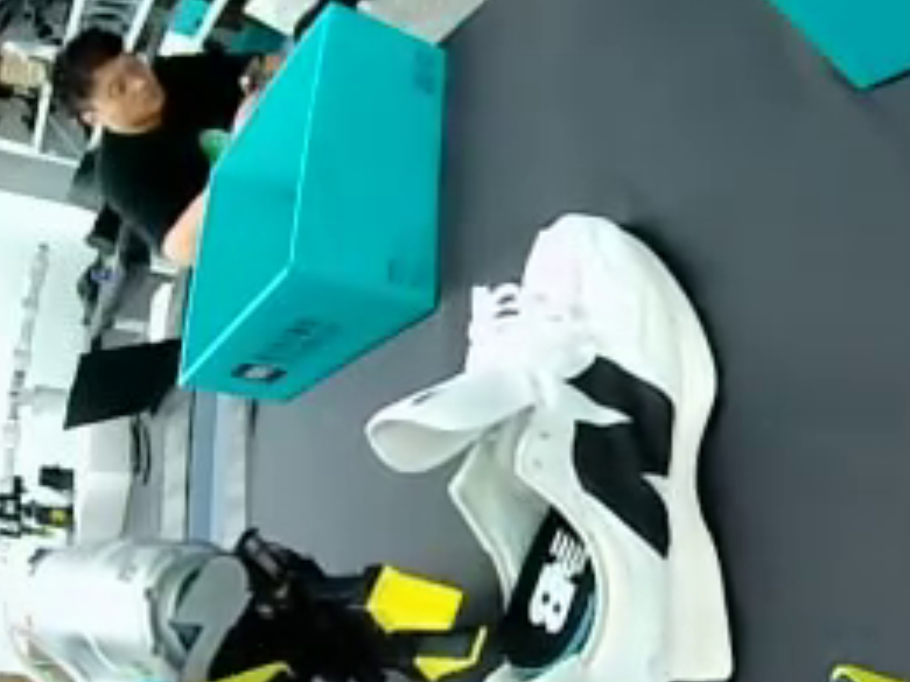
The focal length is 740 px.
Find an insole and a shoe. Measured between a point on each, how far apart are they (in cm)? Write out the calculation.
Insole: at (554, 599), depth ≈ 34.4 cm
Shoe: at (575, 410), depth ≈ 35.9 cm
Offset in the image plane ≈ 9.1 cm
Depth offset = 35.9 - 34.4 = 1.5 cm
Total distance = √(offset in the image plane² + depth offset²) = √(9.1² + 1.5²) = 9.2 cm
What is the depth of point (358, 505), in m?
0.69
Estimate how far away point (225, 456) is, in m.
1.05
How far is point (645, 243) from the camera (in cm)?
44.7
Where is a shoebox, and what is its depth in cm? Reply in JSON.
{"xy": [320, 243], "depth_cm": 55.6}
